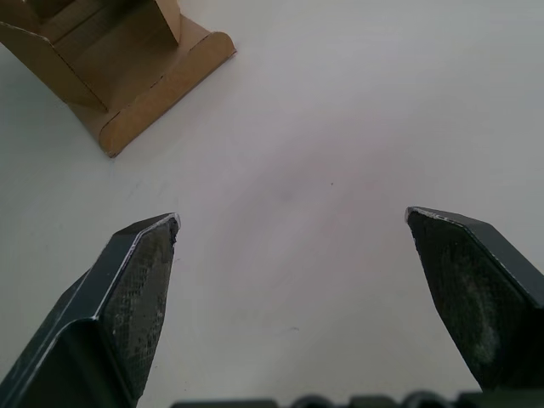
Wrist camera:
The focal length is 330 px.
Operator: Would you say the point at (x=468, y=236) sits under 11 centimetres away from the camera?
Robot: yes
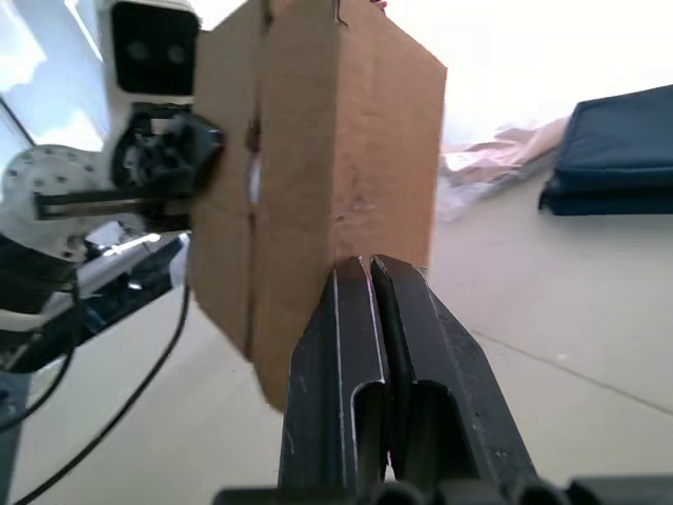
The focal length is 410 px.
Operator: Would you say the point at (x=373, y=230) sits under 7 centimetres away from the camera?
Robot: no
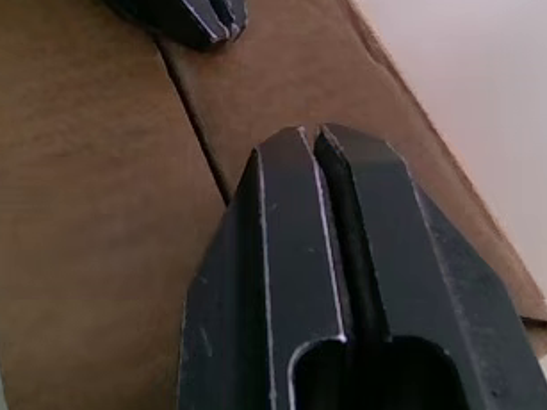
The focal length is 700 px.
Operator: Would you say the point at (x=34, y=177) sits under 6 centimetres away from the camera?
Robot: no
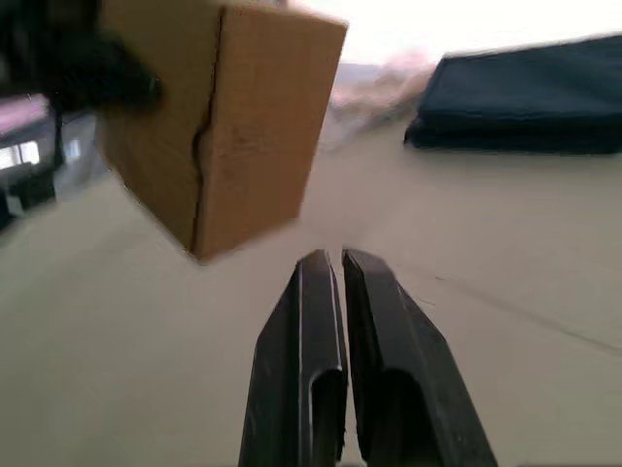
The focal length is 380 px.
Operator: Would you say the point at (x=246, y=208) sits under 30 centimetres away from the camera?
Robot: yes
